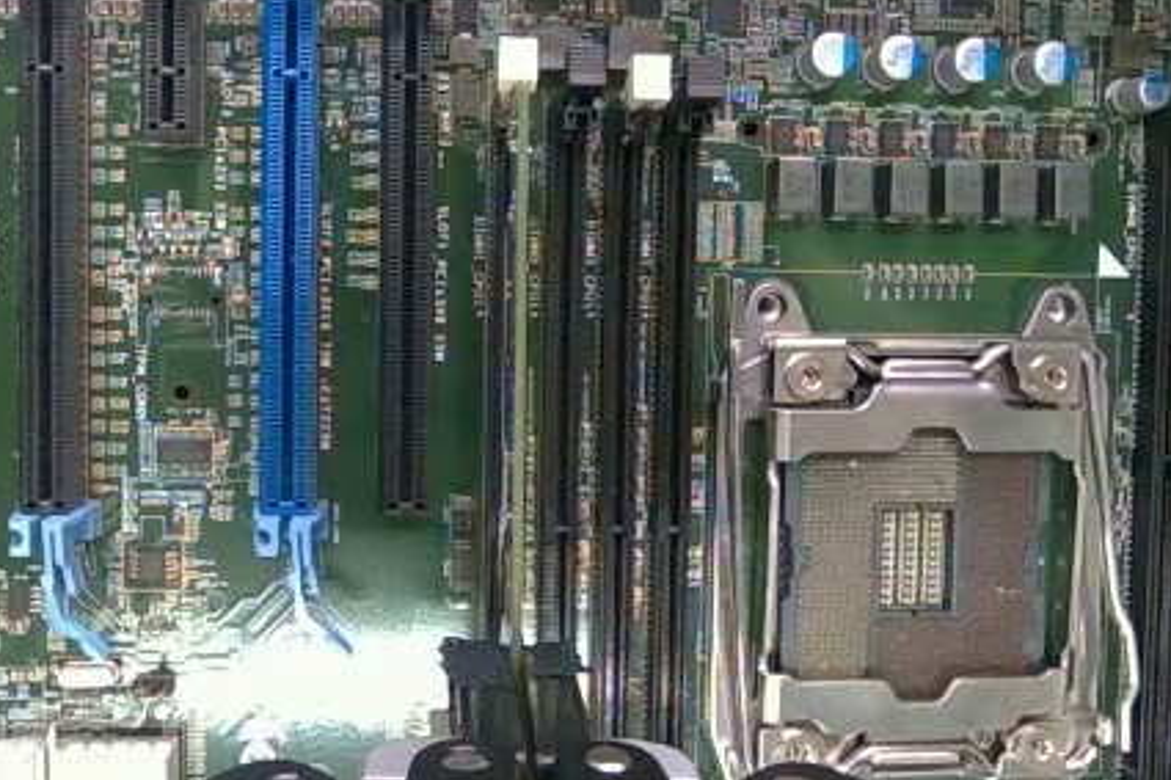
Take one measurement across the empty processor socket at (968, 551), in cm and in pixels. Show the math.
True size ≈ 7.1 cm
Edges: (742, 545), (1106, 555)
Apparent size = √((1106 - 742)² + (555 - 545)²) = 364 px
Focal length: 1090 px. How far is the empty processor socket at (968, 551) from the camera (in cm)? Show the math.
Depth = focal length · true size / apparent size = 1090 · 7.1 / 364 = 21.3 cm
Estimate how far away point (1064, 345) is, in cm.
20.2
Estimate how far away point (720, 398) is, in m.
0.201
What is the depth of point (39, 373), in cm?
19.1
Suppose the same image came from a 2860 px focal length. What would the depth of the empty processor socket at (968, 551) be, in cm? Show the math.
Depth = focal length · true size / apparent size = 2860 · 7.1 / 364 = 55.8 cm
